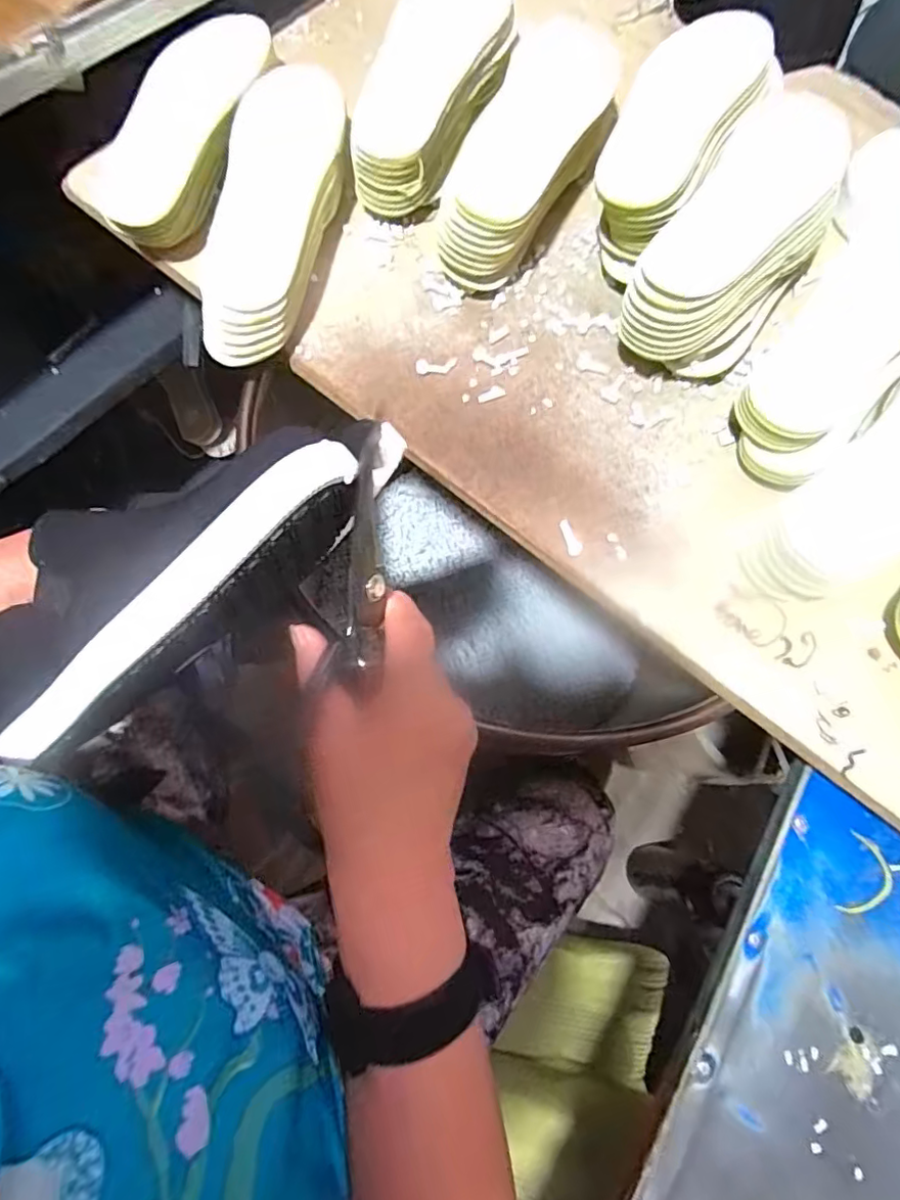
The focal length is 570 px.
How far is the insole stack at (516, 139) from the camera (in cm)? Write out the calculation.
Edge pixels: (596, 30), (454, 284)
Real size ≈ 23.4 cm
Apparent size = sqrt((596 - 454)^2 + (284 - 30)^2) = 291 px
Distance = focal length * real size / apparent size = 570 * 23.4 / 291 = 45.8 cm
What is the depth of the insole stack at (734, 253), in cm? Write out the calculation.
Edge pixels: (836, 108), (647, 362)
Real size ≈ 25.0 cm
Apparent size = sqrt((836 - 647)^2 + (362 - 108)^2) = 317 px
Distance = focal length * real size / apparent size = 570 * 25.0 / 317 = 45.0 cm
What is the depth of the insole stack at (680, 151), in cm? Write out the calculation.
Edge pixels: (772, 28), (599, 257)
Real size ≈ 23.4 cm
Apparent size = sqrt((772 - 599)^2 + (257 - 28)^2) = 287 px
Distance = focal length * real size / apparent size = 570 * 23.4 / 287 = 46.5 cm
